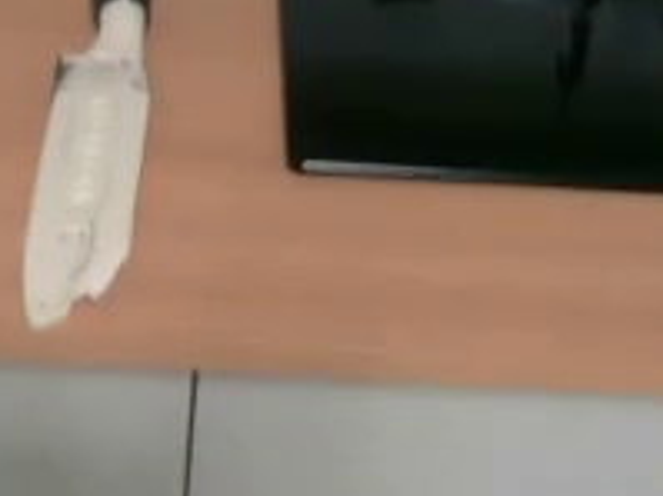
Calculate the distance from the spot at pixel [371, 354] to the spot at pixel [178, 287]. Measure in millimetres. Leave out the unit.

73

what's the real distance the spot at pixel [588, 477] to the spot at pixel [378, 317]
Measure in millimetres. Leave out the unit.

109

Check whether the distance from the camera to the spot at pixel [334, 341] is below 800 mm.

yes

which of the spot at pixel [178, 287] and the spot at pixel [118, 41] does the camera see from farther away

spot at pixel [118, 41]

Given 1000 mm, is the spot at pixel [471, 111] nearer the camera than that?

yes

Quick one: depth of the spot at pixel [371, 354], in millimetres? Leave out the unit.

389

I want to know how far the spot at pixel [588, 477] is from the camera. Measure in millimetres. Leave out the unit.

438

